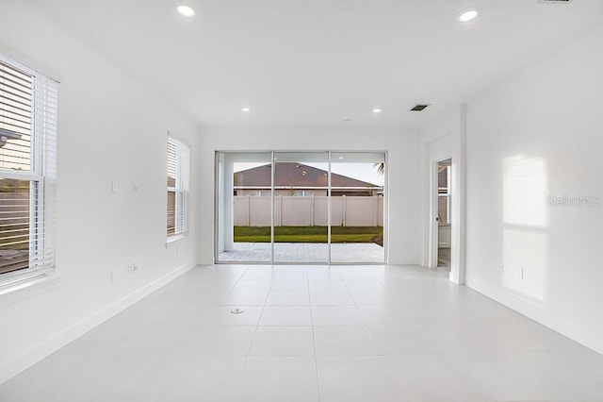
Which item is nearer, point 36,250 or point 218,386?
point 218,386

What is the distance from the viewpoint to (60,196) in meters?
2.65

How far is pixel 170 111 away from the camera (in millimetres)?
4750

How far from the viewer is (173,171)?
201 inches

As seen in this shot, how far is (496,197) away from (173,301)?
427cm

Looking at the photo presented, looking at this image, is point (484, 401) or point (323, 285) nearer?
point (484, 401)

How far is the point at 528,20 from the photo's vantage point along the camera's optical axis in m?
2.46

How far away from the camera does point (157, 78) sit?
12.2ft

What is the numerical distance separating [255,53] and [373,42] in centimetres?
113

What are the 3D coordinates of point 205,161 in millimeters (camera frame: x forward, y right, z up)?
(6059, -1870, 765)

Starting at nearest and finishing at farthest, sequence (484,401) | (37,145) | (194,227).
(484,401)
(37,145)
(194,227)

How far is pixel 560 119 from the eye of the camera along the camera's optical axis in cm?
298

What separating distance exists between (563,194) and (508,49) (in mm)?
1479

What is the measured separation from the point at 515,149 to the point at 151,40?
159 inches

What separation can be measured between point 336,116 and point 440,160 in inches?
82.1

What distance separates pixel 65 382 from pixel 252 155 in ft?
15.8

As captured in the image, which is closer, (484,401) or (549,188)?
(484,401)

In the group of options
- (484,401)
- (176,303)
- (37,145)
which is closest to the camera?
(484,401)

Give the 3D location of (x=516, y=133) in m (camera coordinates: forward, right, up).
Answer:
(3.58, 2.49, 0.78)

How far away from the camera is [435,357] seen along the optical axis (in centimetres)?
246

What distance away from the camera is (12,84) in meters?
2.26

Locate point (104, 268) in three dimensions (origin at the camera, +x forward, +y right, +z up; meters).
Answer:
(3.20, -2.04, -0.70)

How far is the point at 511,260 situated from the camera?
146 inches
